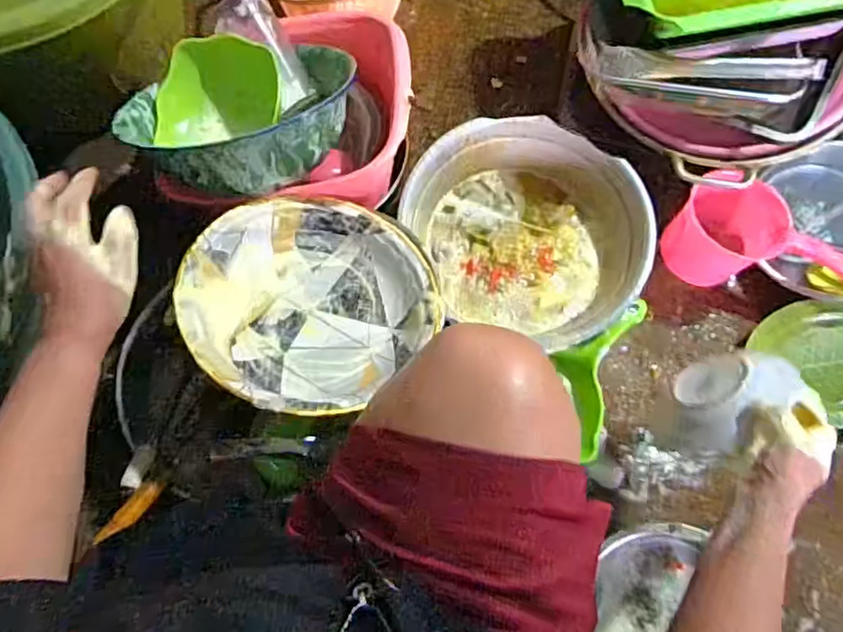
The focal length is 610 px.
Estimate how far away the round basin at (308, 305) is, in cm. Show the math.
Opposite edges: (172, 305), (442, 305)
Actual span ≈ 30.2 cm
Span in pixels = 442 - 172 = 270 px
Depth = focal length · actual span / span in pixels = 610 · 30.2 / 270 = 68.2 cm
